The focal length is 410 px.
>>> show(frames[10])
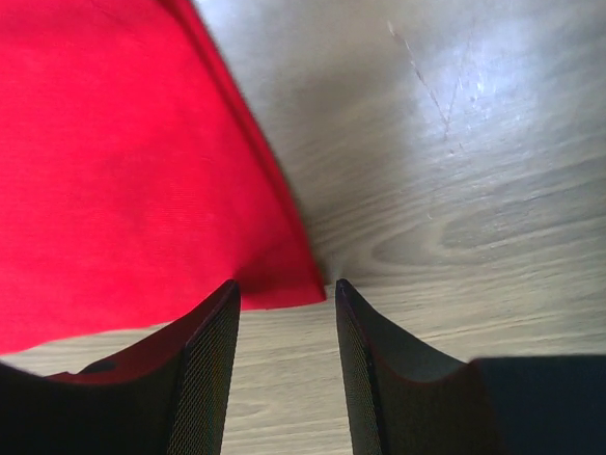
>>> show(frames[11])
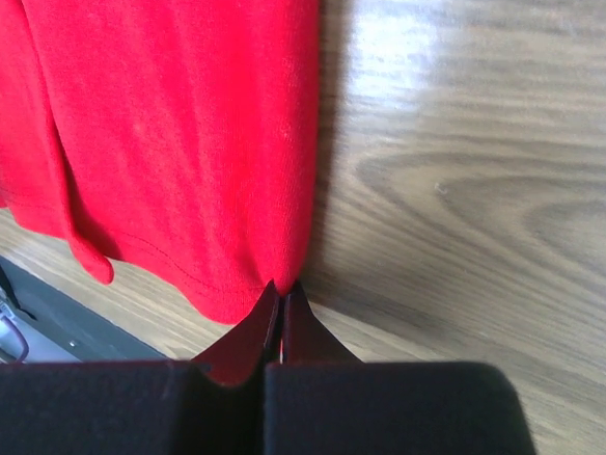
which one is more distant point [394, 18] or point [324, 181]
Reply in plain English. Point [324, 181], it's more distant.
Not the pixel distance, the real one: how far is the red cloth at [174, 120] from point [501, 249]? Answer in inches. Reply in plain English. Close to 4.0 in.
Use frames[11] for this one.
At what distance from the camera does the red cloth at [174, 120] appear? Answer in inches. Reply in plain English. Around 5.1 in.
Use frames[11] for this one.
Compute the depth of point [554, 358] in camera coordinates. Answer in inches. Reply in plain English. About 4.2 in.
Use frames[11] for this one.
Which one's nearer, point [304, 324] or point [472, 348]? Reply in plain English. That would be point [304, 324].
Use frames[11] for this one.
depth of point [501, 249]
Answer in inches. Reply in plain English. About 3.8 in.
